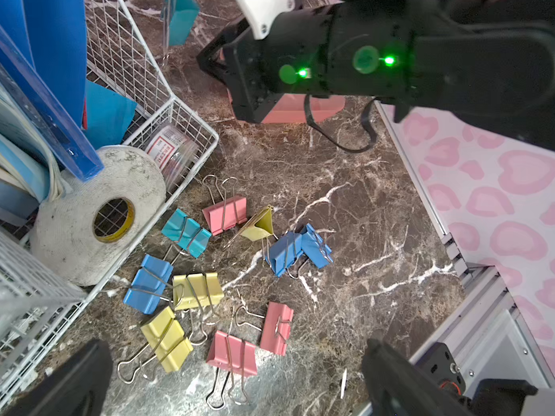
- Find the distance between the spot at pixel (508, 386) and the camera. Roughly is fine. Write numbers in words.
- thirteen inches
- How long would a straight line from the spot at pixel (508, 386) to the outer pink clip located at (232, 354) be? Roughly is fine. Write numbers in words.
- twelve inches
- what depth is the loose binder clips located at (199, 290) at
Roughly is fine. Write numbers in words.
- eleven inches
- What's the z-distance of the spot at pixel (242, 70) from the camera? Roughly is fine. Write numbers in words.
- eight inches
